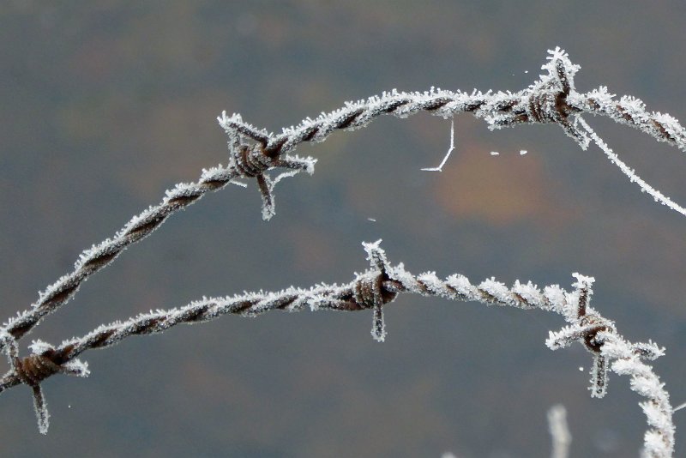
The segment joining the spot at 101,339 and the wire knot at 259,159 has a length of 0.073 metres.
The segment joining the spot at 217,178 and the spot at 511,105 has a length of 0.090 metres.
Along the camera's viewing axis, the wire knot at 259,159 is 0.359 metres out.
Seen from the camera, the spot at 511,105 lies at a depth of 0.348 metres.
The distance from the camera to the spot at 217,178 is 0.361 metres.
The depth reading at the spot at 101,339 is 0.365 metres.
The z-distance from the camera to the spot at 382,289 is 0.357 metres.
